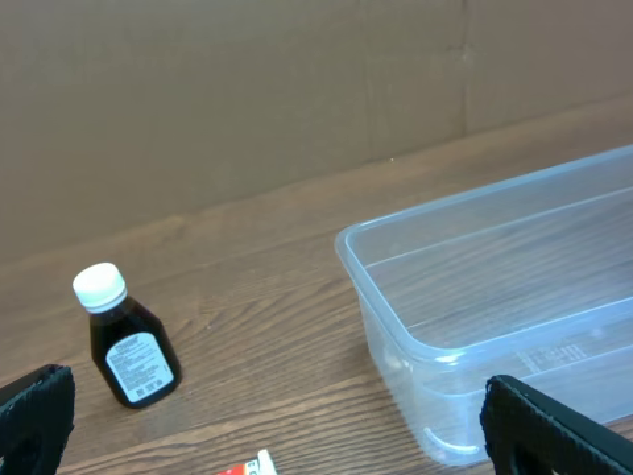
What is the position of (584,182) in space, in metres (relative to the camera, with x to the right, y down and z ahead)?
(0.194, -0.040, 0.327)

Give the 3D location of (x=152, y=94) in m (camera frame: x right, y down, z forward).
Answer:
(-0.205, -0.178, 0.516)

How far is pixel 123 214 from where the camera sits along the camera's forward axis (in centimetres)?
57.6

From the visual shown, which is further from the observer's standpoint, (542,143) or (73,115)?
(542,143)

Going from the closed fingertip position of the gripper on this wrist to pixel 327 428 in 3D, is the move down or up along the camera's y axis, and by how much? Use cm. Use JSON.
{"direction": "down", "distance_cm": 8.8}

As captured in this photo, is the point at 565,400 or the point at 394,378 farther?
the point at 394,378

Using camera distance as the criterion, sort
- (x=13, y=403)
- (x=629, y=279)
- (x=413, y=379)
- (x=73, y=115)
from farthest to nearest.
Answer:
(x=73, y=115)
(x=629, y=279)
(x=413, y=379)
(x=13, y=403)

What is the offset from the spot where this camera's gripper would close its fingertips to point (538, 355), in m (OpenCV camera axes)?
(0.114, 0.022, 0.116)

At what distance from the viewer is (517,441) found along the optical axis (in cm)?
8.5

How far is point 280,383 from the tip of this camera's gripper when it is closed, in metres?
0.23

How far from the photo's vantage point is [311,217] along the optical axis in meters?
0.52

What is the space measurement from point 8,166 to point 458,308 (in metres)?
0.55

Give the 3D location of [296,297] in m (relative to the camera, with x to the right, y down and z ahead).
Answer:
(-0.020, 0.055, 0.393)

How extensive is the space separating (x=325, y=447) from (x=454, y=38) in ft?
1.77

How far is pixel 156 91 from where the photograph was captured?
516mm

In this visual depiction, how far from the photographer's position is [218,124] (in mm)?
555

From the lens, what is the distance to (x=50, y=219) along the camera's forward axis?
21.79 inches

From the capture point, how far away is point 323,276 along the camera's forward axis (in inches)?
16.31

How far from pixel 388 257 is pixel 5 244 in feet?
1.77

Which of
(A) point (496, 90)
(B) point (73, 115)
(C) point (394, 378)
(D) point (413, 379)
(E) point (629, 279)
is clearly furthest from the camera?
(A) point (496, 90)

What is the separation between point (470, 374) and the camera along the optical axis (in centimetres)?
20.9

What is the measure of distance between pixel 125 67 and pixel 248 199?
0.740 feet

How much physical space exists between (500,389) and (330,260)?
343mm

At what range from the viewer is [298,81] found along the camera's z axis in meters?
0.56

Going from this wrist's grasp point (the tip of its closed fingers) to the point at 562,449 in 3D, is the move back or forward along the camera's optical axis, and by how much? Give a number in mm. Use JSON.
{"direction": "back", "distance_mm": 22}

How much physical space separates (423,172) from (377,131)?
98mm

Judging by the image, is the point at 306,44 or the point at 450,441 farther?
the point at 306,44
